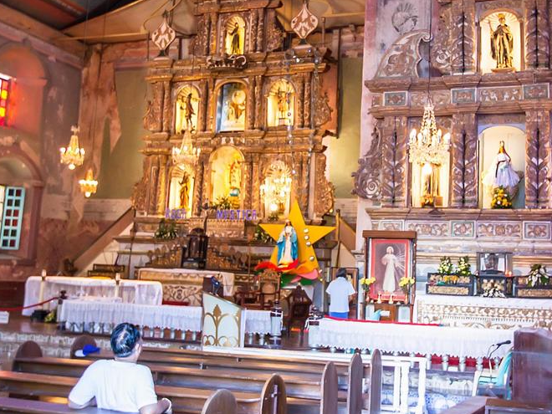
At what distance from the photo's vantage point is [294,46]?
716 inches

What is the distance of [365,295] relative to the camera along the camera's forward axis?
38.0ft

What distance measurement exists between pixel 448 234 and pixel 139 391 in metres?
8.56

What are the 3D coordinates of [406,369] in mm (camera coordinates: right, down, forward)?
(1351, 1663, 8100)

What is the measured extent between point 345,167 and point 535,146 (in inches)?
258

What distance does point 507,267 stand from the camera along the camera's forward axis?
446 inches

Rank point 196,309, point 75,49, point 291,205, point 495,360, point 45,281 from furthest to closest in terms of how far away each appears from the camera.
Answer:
point 75,49 → point 291,205 → point 45,281 → point 196,309 → point 495,360

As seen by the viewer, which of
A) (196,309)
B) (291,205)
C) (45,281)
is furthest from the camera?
(291,205)

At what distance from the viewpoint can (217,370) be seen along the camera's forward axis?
6.47 metres

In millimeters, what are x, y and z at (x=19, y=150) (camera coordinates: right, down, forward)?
(-6055, -1366, 18914)

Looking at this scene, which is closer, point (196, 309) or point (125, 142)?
point (196, 309)

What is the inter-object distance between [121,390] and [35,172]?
1566 cm

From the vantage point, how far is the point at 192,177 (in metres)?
18.9

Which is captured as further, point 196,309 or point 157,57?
point 157,57

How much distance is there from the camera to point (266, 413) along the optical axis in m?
5.02

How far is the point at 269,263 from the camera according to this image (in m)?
14.6

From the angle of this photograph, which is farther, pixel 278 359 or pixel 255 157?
pixel 255 157

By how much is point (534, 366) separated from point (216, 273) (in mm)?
8687

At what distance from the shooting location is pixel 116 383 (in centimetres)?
465

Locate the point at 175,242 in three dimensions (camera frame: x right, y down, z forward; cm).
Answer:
(-222, 77, 1768)

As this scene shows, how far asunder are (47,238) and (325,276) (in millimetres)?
7365

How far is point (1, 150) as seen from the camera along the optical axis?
60.4 feet

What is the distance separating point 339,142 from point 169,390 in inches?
537
